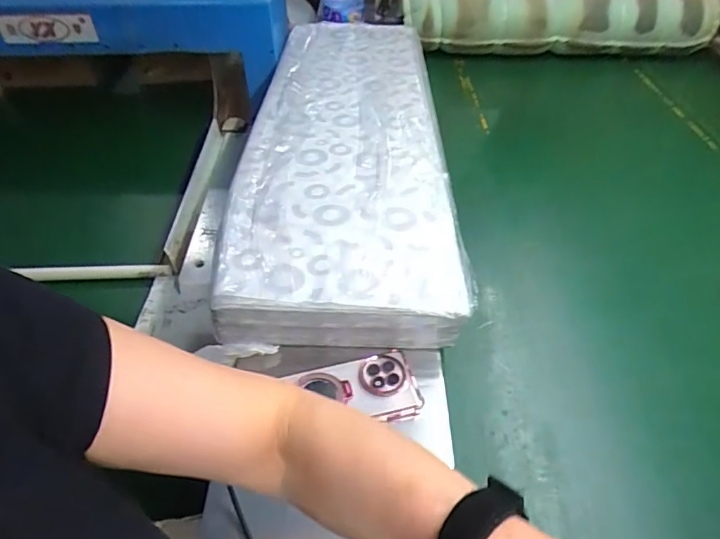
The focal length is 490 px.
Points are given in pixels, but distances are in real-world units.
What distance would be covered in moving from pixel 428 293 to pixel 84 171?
1.03m

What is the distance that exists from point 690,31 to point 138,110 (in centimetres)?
144.9

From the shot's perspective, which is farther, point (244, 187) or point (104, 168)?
point (104, 168)

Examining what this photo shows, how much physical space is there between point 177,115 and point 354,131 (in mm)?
538

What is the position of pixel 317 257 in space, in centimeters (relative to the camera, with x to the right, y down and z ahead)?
(-5.1, -1.5, 58.9)

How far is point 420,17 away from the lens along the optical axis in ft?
3.97

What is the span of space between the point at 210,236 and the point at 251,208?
0.21m

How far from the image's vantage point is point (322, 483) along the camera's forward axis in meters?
0.28

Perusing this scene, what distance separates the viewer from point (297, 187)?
690 mm

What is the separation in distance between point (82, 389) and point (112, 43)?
0.95 meters

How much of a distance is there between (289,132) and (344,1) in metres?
0.58

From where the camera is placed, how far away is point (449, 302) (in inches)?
21.38

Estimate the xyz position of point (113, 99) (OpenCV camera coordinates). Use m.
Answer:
(-0.601, -0.414, 1.194)

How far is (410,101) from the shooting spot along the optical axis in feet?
2.95

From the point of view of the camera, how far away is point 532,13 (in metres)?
1.35

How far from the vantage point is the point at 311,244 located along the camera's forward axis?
1.989 ft

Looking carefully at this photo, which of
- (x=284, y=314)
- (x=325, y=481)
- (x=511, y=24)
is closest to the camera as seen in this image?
(x=325, y=481)

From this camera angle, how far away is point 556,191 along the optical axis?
1016 millimetres

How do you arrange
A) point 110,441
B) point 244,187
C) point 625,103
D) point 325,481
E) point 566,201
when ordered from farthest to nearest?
point 625,103, point 566,201, point 244,187, point 325,481, point 110,441

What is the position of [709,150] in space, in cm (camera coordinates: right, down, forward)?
(66.3, -22.6, 93.3)

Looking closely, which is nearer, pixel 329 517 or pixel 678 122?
pixel 329 517

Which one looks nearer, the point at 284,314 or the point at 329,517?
the point at 329,517

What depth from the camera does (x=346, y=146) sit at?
77.2 cm
